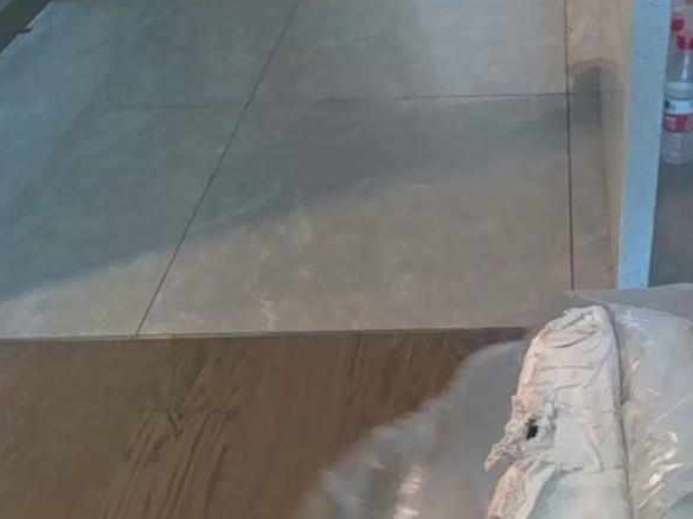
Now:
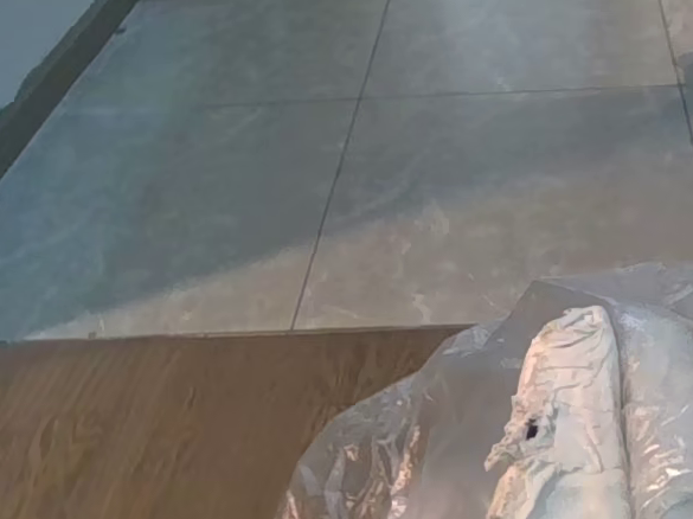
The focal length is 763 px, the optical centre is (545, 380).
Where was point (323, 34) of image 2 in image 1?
[226, 38]
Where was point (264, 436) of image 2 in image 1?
[89, 441]
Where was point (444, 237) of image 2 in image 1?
[304, 244]
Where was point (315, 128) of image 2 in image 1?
[199, 132]
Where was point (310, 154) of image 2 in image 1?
[189, 159]
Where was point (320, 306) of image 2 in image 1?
[169, 311]
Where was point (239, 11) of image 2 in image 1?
[148, 13]
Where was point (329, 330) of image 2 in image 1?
[173, 335]
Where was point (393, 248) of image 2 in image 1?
[252, 254]
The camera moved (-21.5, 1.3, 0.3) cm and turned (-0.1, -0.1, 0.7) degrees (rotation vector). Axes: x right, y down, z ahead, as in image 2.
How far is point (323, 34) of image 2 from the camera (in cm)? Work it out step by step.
Same point in image 1: (226, 38)
Lens distortion: small
With the camera's turn undone = (226, 38) rotated by (0.1, 0.1, -0.7) degrees = (223, 41)
Shift in x = 223 − 323 = -100 px
Pixels from centre = 223 − 545 = -322 px
Depth = (focal length × move right − pixels from centre × move ahead) / shift = (763 × (-21.5) − (-322) × 0.3) / (-100) = (-16404.5 − (-96.6)) / (-100) = -16307.9 / (-100) = 163.1 cm
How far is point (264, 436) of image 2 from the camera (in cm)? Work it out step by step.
Same point in image 1: (89, 441)
Lens distortion: small
With the camera's turn undone = (89, 441) rotated by (0.1, 0.1, -0.7) degrees = (92, 445)
Shift in x = 92 − 264 = -172 px
Pixels from centre = 92 − 545 = -453 px
Depth = (focal length × move right − pixels from centre × move ahead) / shift = (763 × (-21.5) − (-453) × 0.3) / (-172) = (-16404.5 − (-135.9)) / (-172) = -16268.6 / (-172) = 94.6 cm
